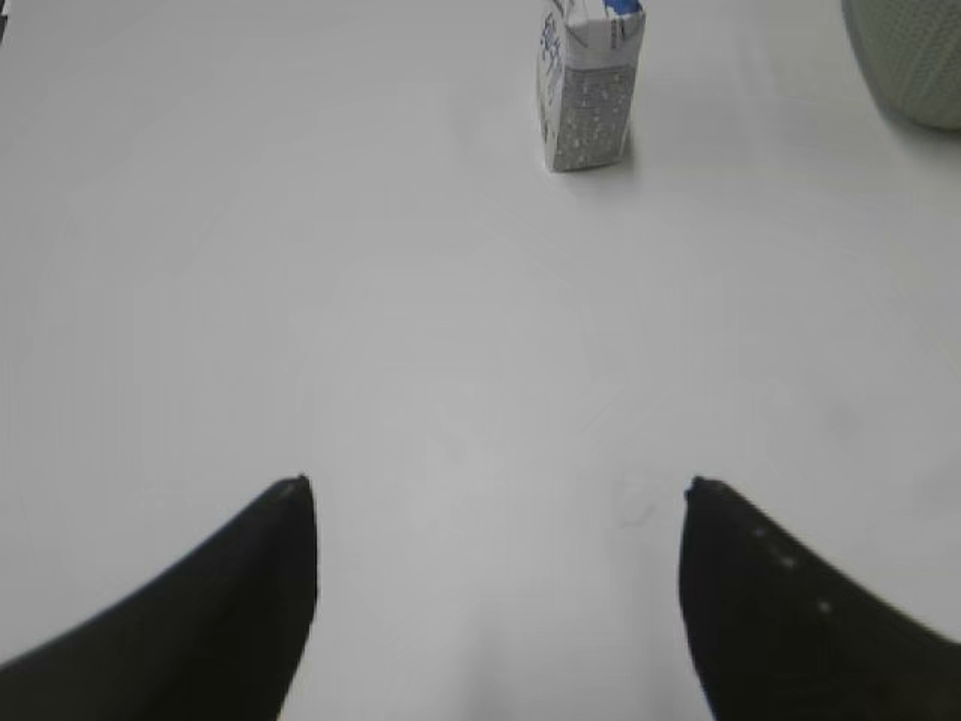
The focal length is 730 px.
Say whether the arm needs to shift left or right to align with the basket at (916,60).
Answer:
Right.
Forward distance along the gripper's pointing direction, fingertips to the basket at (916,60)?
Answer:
30.5 centimeters.
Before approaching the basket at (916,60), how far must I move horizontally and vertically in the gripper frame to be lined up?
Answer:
Right by 21.6 centimeters, up by 7.3 centimeters.
